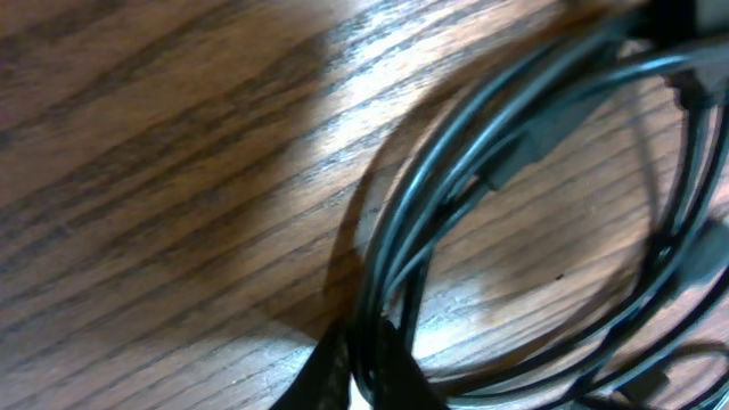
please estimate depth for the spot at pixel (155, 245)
Approx. 7.2 centimetres.
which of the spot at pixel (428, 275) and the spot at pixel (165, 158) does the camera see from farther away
The spot at pixel (428, 275).
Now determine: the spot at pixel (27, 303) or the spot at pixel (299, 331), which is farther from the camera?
The spot at pixel (299, 331).
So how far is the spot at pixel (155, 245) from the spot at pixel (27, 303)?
Approx. 2.5 centimetres.
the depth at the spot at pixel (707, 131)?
Approx. 10.8 centimetres.
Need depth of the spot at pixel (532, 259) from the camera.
Approx. 10.8 centimetres.
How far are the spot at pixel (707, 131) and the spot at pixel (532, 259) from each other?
Approx. 6.4 centimetres.
